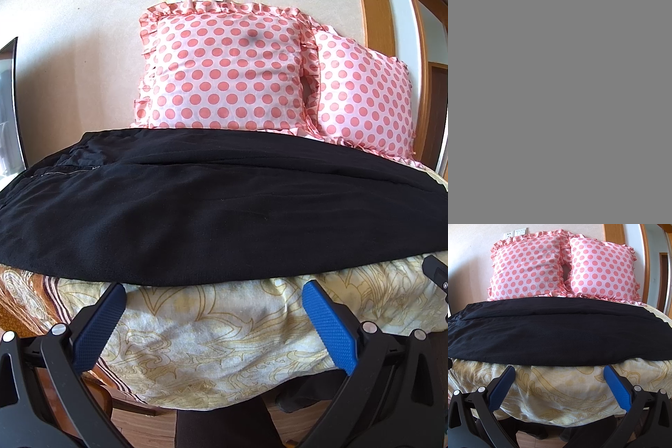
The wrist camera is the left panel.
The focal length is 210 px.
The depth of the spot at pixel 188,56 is 41.3 cm.
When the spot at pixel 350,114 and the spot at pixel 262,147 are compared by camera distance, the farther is the spot at pixel 350,114.
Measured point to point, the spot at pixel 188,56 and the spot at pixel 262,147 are 37.3 cm apart.
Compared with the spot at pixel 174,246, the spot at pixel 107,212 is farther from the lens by 2.4 cm.
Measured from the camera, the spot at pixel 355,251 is 13.3 cm away.
